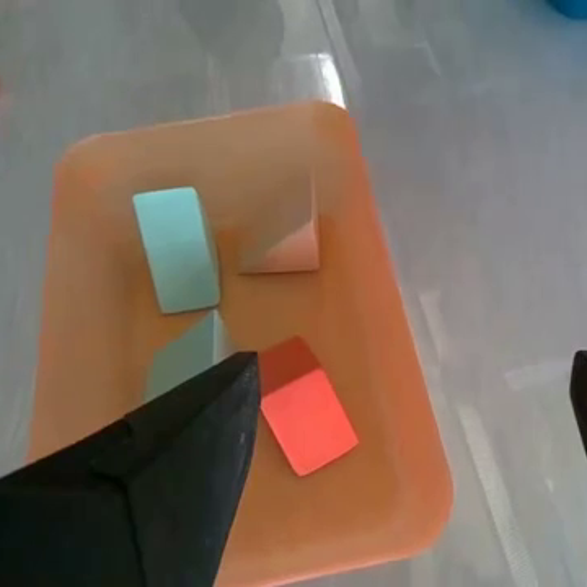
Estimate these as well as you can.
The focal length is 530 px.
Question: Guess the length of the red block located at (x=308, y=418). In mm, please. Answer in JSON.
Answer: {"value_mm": 56}

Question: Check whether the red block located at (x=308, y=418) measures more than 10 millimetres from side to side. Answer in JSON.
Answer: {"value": true}

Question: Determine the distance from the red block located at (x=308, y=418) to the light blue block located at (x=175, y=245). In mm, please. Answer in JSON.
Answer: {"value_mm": 103}

